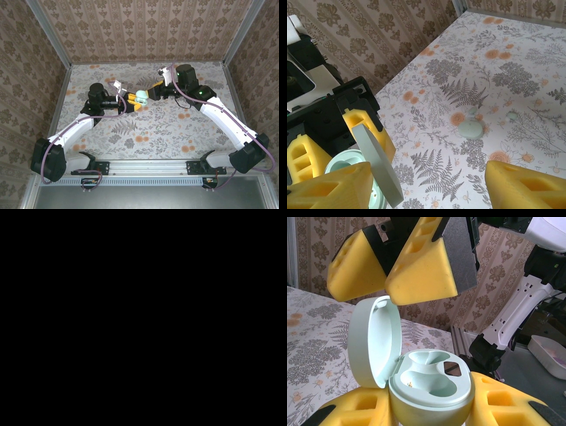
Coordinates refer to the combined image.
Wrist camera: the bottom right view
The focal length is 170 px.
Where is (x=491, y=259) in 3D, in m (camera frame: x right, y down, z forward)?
(0.251, -0.246, 0.667)

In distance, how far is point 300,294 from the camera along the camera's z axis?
651mm

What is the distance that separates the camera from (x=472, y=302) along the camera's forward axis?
0.75 meters

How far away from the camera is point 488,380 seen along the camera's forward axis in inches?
3.07

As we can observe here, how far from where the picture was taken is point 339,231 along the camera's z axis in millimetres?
635

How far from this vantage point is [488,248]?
0.65m

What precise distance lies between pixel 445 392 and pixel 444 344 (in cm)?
58.9

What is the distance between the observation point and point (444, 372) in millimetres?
79

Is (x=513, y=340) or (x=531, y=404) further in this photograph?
(x=513, y=340)

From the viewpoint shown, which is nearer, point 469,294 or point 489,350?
point 489,350

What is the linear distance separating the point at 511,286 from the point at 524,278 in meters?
0.33

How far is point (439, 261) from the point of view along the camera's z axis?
88 millimetres

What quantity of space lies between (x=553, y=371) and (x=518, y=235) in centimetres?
65.5

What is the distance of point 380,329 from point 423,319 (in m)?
0.70

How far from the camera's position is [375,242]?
158 mm

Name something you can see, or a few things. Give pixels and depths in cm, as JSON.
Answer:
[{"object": "charging case", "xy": [433, 385], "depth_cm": 7.7}]

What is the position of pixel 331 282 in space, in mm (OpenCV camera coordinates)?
(-74, -30, 129)

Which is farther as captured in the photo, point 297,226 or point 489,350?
point 297,226
